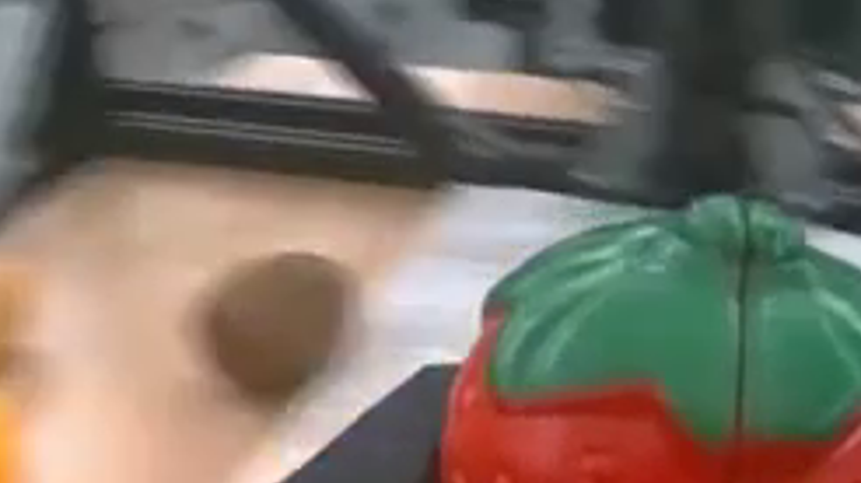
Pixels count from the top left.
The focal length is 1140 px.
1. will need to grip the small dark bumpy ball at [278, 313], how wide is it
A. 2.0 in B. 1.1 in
A
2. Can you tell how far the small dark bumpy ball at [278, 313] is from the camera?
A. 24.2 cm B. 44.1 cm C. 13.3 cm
B
